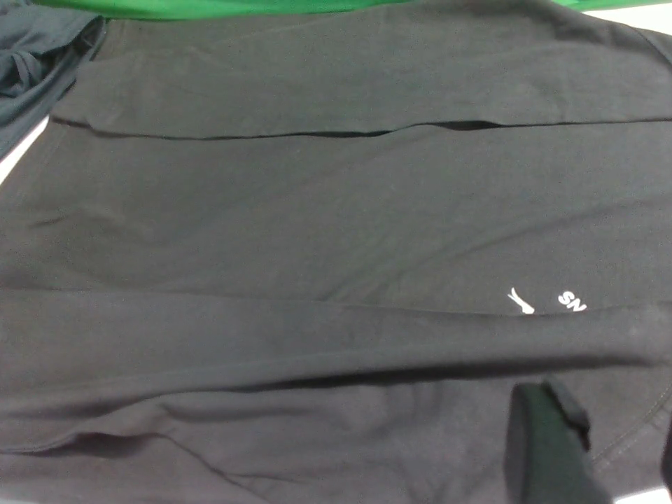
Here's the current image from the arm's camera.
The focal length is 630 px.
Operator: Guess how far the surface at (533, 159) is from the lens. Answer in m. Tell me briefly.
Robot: From where the picture was taken, the surface at (533, 159) is about 0.448 meters away.
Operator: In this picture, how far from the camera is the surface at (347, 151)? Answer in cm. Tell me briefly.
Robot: From the viewpoint of this photo, the surface at (347, 151) is 49.8 centimeters away.
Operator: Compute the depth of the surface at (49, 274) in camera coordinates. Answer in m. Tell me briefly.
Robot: The surface at (49, 274) has a depth from the camera of 0.493 meters.
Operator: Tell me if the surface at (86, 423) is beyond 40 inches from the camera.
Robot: No.
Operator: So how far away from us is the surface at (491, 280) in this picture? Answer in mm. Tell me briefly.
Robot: In this image, the depth of the surface at (491, 280) is roughly 394 millimeters.
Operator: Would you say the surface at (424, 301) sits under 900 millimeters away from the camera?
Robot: Yes.
